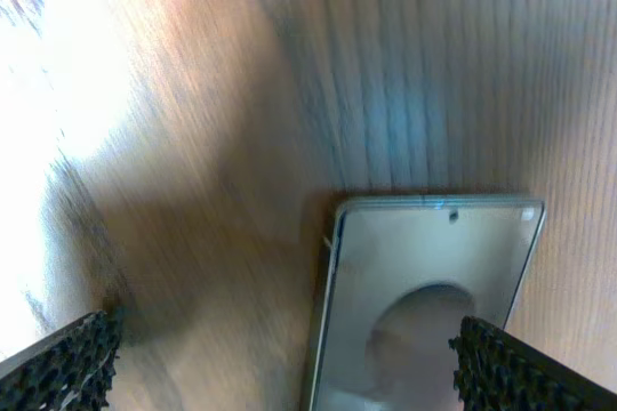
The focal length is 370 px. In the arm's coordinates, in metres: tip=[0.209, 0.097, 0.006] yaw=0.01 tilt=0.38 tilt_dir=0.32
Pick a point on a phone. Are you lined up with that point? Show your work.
Phone: pixel (427, 290)
Where the gripper would land: (268, 297)
Error right in the picture ≈ 0.060 m
Error up in the picture ≈ -0.010 m
Picture right, in the arm's axes = (cos(yaw), sin(yaw)) = (cos(0.01), sin(0.01)) = (1.000, 0.010)
Picture up, in the arm's axes = (-sin(yaw), cos(yaw)) = (-0.010, 1.000)
Move = error right · picture right + error up · picture up = 0.060 · (1.000, 0.010) + (-0.010) · (-0.010, 1.000) = (0.060, -0.009) m
Goal = tip + move = (0.209, 0.097) + (0.060, -0.009) = (0.269, 0.088) m
Length of the move = √(0.060² + (-0.009)²) = 0.061 m
Lined up (within 0.02 m)? 0.061 ≥ 0.02, so no
